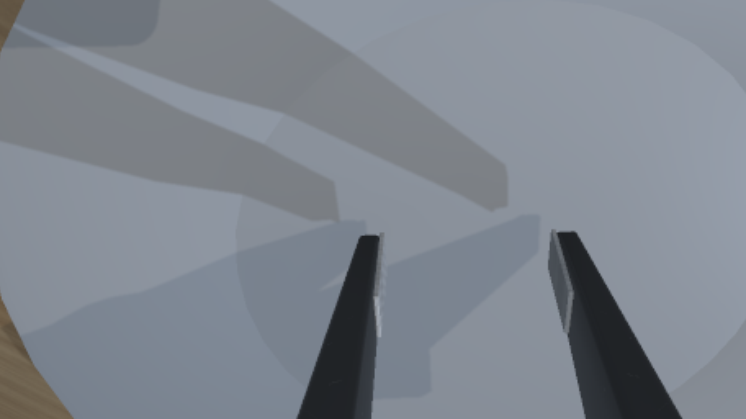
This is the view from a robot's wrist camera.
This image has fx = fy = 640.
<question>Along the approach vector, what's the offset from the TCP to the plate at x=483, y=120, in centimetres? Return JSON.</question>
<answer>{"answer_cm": 1.2}</answer>
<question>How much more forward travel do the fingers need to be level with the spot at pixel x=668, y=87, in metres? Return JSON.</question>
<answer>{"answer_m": 0.014}</answer>
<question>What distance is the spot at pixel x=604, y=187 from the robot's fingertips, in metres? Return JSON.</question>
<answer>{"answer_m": 0.040}</answer>
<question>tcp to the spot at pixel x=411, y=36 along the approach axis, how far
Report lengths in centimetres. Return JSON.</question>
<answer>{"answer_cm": 1.2}</answer>
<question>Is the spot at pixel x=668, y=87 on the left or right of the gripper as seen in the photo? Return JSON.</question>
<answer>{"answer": "right"}</answer>
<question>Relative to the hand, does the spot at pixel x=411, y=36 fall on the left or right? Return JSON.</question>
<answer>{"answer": "left"}</answer>
